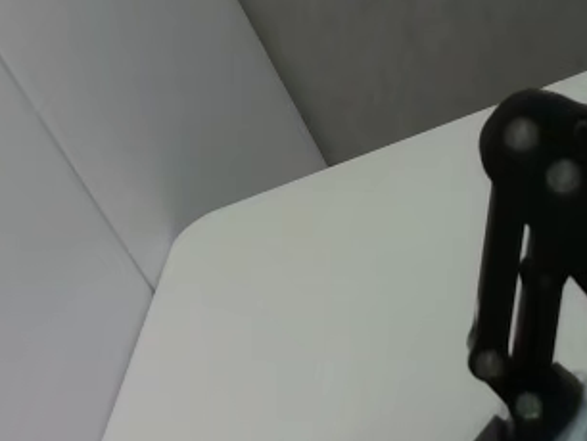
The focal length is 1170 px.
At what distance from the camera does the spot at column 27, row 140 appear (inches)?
24.3

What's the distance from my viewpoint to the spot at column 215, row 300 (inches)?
25.9

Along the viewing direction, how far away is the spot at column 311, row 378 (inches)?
21.9

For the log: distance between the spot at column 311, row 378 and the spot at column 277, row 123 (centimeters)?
45.4

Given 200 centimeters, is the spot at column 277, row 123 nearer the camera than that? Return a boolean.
True

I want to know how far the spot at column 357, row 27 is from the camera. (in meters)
0.970

